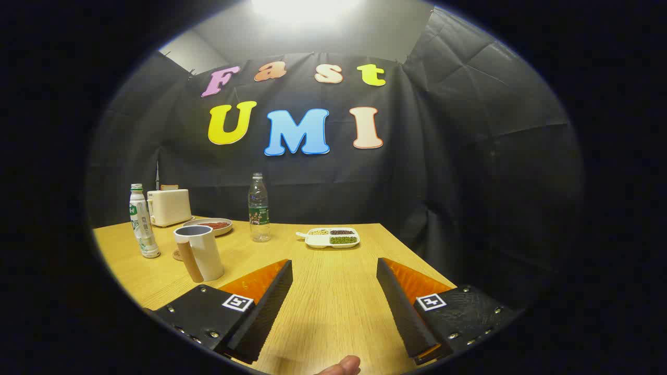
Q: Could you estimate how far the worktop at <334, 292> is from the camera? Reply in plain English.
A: 9 inches or so.
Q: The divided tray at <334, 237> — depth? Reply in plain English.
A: I'd estimate 19 inches.
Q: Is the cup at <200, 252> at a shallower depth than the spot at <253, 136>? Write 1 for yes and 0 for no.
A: 1
